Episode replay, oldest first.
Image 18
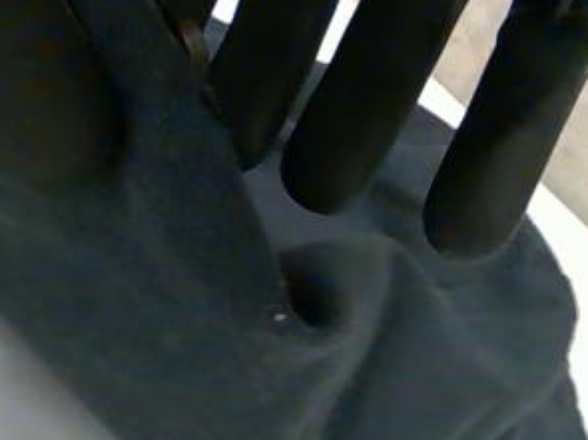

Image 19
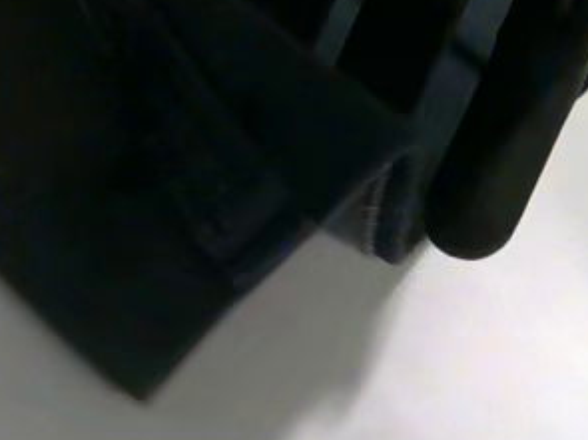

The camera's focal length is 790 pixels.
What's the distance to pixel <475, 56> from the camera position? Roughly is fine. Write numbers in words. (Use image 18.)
Twenty-eight inches

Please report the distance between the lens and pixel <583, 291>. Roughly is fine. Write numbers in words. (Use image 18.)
Twenty-one inches

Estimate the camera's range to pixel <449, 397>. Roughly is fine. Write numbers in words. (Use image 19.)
Seven inches

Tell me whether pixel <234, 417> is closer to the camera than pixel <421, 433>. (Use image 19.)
Yes

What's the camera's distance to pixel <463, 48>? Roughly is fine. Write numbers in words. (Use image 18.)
Twenty-eight inches

